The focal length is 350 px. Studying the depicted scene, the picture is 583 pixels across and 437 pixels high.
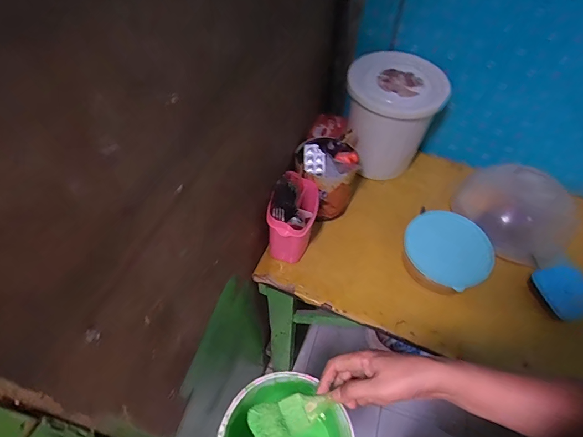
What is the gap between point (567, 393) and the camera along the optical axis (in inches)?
15.20

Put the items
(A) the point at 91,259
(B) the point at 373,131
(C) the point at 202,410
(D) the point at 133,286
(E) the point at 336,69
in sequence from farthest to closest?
1. (E) the point at 336,69
2. (B) the point at 373,131
3. (C) the point at 202,410
4. (D) the point at 133,286
5. (A) the point at 91,259

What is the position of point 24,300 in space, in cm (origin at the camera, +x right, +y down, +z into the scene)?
(-18.0, 5.5, 23.8)

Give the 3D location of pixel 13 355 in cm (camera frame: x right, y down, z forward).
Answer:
(-19.3, 9.5, 24.5)

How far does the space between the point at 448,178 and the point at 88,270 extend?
37.16 inches

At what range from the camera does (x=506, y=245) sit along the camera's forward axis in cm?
82.0

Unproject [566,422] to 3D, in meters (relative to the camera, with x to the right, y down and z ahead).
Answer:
(0.301, 0.224, 0.387)

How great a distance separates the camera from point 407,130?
87.1cm

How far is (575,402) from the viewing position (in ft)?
1.257

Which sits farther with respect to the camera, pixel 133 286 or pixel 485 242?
pixel 485 242

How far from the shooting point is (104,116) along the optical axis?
0.883 feet

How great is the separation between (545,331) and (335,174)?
0.608 metres

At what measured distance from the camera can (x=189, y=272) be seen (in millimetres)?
470

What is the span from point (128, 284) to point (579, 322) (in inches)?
37.49

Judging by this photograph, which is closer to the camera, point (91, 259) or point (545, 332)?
point (91, 259)

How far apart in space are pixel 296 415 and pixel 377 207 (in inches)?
25.61

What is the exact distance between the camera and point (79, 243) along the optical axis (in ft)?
0.888

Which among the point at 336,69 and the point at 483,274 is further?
the point at 336,69

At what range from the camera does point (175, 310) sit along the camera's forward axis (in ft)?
1.513

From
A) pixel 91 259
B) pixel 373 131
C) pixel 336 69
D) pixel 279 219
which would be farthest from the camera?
pixel 336 69

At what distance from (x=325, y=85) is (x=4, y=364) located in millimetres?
945

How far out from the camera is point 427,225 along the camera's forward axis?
2.786 ft

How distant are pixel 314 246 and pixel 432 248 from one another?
28.6 centimetres
